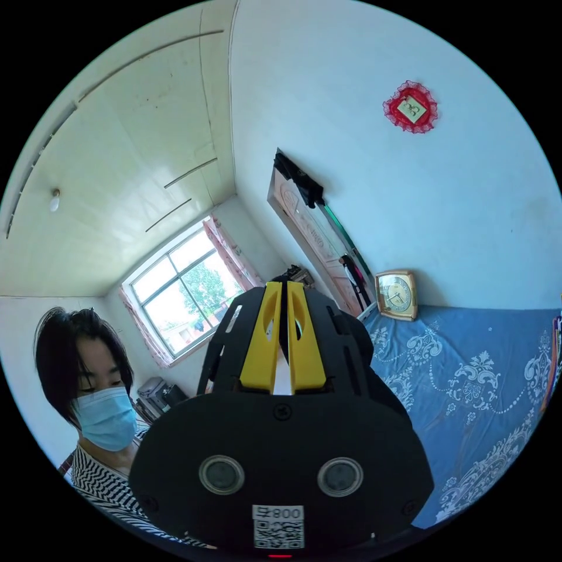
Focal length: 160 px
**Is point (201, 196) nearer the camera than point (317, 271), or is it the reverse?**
point (317, 271)

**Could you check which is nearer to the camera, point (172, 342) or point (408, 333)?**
point (408, 333)

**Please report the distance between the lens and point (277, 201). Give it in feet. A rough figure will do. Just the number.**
6

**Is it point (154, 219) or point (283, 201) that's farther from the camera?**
point (154, 219)

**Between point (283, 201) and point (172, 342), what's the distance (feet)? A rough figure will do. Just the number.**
12

